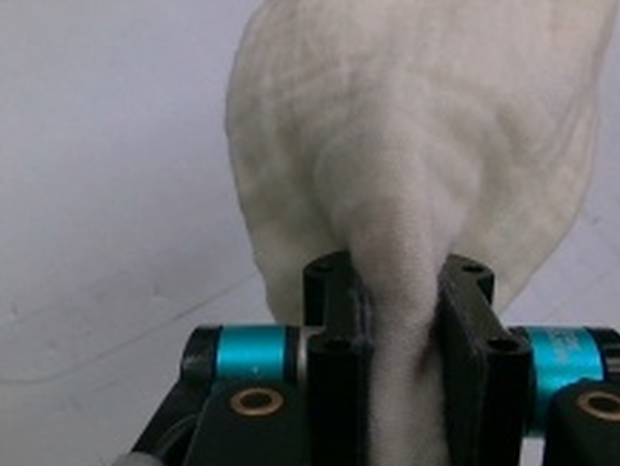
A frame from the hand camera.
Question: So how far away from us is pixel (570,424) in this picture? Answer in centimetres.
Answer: approximately 6.3 centimetres

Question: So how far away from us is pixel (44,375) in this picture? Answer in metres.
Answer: approximately 0.206 metres

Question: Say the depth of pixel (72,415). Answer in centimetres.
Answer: approximately 20.2 centimetres

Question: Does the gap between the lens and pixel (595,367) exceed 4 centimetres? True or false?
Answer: true

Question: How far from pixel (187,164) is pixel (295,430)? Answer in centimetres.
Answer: approximately 21.1 centimetres

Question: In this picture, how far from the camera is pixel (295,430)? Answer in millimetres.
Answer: approximately 62 millimetres

